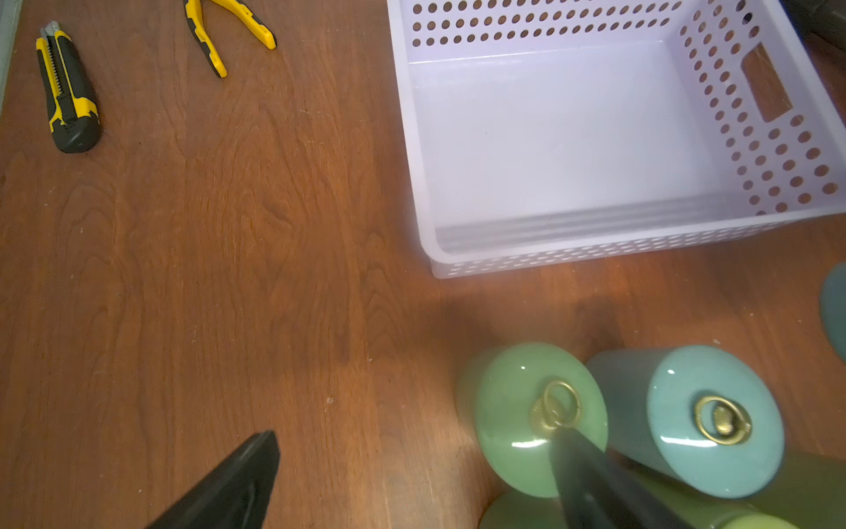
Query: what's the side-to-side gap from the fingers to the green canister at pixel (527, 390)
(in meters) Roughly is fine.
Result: 0.06 meters to the right.
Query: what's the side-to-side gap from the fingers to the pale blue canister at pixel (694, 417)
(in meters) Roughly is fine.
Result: 0.16 meters to the right.
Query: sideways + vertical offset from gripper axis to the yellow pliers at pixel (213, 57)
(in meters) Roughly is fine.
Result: 0.21 meters to the left / 0.13 meters up.
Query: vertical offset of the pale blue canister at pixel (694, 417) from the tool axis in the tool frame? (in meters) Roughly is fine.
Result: 0.06 meters down.
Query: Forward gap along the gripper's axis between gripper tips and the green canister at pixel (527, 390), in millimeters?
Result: 59 millimeters.
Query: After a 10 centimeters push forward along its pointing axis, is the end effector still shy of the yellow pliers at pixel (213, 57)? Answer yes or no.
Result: Yes.
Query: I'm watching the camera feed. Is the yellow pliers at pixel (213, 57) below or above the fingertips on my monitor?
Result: Above.
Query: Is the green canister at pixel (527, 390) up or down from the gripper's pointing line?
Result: Down.
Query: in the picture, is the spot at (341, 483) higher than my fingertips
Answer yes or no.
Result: No.
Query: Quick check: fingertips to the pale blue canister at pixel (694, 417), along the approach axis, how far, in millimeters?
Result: 52 millimeters.
